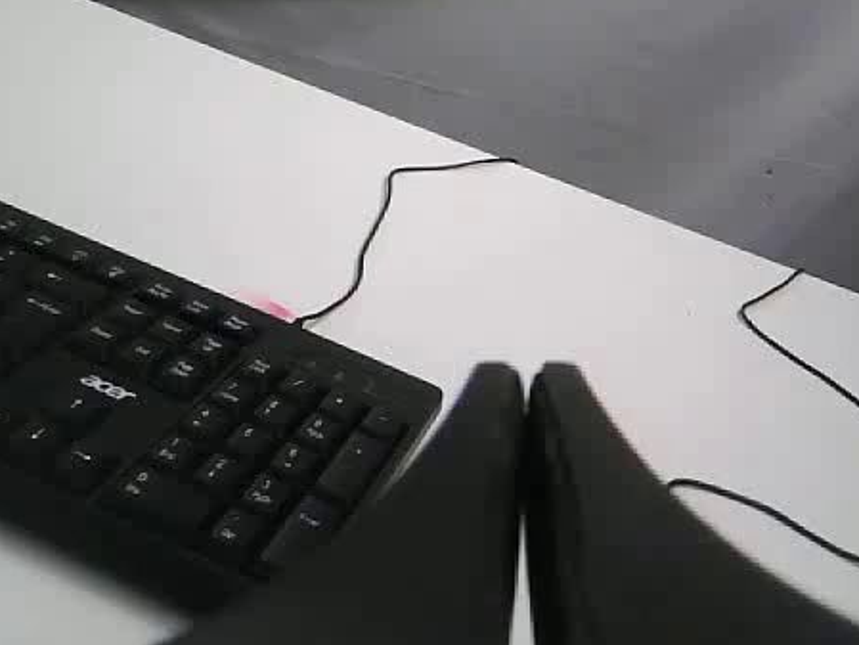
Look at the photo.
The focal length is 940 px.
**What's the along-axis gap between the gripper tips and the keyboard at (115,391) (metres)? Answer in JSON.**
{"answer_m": 0.222}

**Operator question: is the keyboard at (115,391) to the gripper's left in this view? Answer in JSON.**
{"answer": true}

